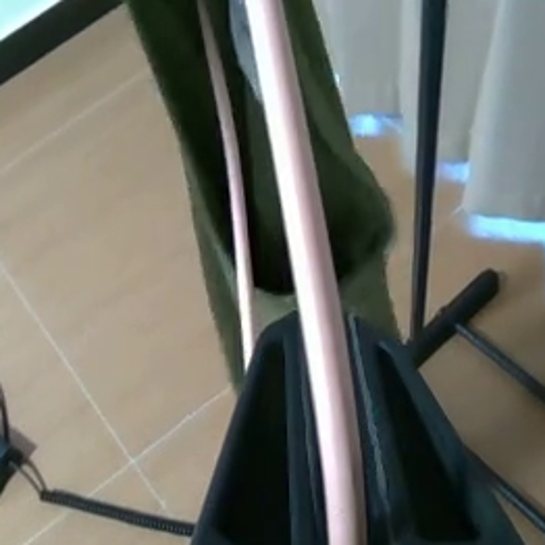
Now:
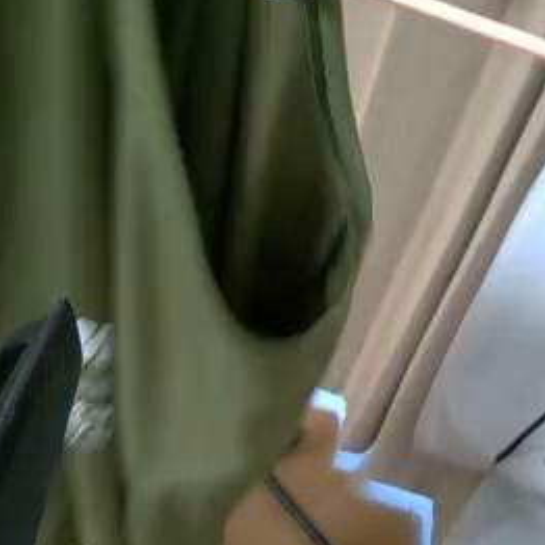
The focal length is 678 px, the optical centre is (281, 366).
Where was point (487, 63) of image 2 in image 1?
out of view
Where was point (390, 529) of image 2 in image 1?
out of view
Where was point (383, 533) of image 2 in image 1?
out of view
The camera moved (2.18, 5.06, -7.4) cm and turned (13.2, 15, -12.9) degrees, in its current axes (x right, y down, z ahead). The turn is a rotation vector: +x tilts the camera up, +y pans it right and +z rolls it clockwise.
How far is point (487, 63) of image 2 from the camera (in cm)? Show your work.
Same point in image 1: out of view, so can't triangulate
Depth by eye ≈ 71.3 cm
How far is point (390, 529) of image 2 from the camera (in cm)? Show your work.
Same point in image 1: out of view, so can't triangulate
Depth by eye ≈ 117.8 cm
